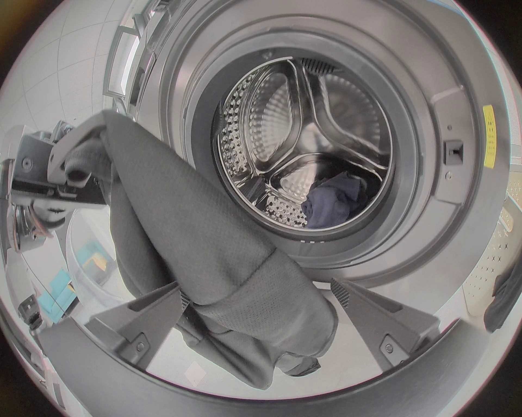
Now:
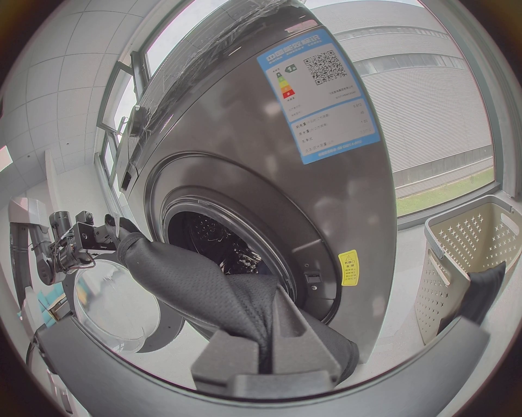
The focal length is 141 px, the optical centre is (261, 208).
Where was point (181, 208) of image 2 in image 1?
[226, 60]
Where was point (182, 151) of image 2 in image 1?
out of view
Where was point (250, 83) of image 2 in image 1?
out of view
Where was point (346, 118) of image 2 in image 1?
out of view
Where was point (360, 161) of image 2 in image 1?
out of view
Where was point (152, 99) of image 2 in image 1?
out of view
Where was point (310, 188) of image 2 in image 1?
out of view
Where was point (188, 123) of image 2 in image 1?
out of view
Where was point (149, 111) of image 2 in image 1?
out of view
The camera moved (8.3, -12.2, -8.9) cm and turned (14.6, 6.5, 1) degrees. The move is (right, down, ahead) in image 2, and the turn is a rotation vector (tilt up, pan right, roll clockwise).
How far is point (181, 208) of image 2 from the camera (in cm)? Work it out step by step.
In image 1: (226, 60)
Lens distortion: too large to triangulate
Depth ~ 21.6 cm
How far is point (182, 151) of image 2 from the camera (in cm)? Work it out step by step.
In image 1: out of view, so can't triangulate
Depth ~ 16.4 cm
